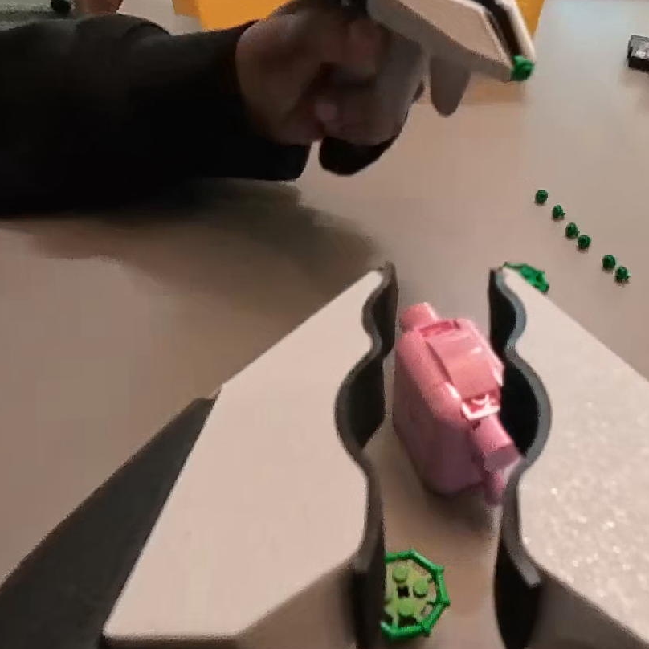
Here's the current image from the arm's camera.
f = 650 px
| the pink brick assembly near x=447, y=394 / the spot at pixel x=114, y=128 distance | 24.1 centimetres. |
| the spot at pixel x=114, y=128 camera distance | 36.3 centimetres. |
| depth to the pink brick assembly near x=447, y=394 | 21.8 centimetres. |
